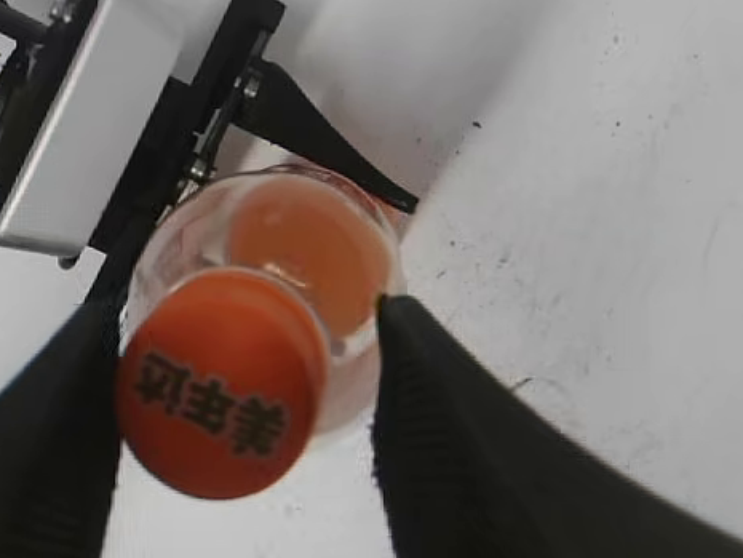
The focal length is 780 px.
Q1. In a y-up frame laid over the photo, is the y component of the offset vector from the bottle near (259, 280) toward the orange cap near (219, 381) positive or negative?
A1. Negative

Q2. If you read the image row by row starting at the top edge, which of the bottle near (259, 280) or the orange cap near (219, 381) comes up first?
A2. The bottle

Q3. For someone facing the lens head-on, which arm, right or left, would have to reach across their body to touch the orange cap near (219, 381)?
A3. Left

